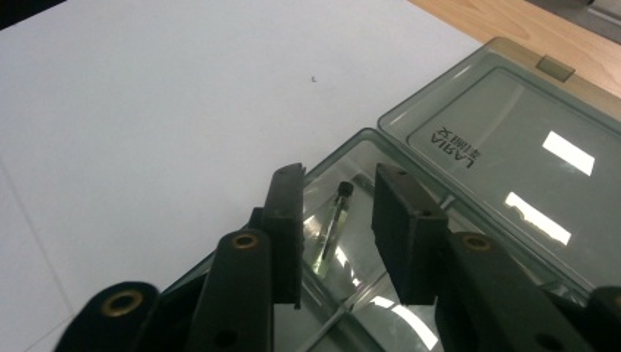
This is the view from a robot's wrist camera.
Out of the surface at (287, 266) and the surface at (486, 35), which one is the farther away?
the surface at (486, 35)
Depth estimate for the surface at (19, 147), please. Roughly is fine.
0.20 metres
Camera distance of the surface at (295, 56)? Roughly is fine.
0.23 metres
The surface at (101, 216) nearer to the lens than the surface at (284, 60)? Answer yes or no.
yes
